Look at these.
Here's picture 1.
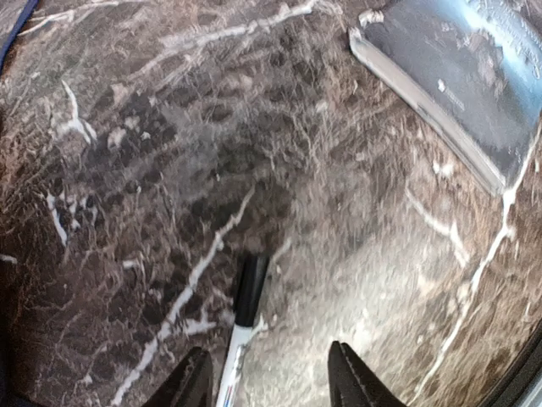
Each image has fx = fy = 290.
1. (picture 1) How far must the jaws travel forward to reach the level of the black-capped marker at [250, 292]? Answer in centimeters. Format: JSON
{"value_cm": 6.3}
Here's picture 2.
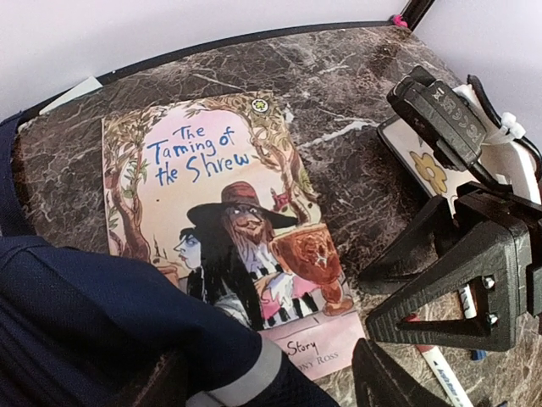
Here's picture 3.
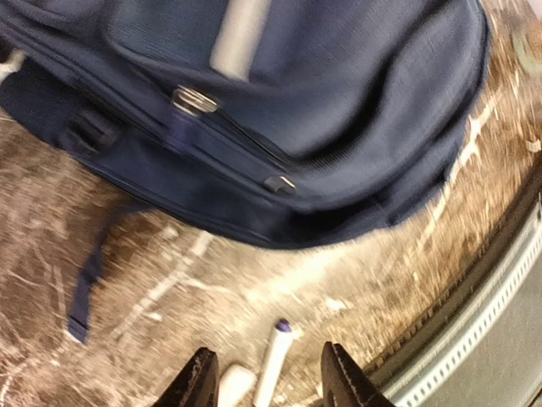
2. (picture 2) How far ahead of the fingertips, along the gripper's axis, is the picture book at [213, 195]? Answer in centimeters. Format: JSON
{"value_cm": 9.8}
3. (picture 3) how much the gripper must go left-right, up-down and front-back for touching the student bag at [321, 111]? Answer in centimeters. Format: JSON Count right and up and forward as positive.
{"right_cm": 2.7, "up_cm": 7.3, "forward_cm": 8.7}
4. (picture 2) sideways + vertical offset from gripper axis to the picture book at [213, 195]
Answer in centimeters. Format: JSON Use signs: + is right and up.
{"right_cm": -3.4, "up_cm": 2.2}
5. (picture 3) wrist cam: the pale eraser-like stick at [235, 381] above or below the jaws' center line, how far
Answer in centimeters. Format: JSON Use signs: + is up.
{"up_cm": -13.8}
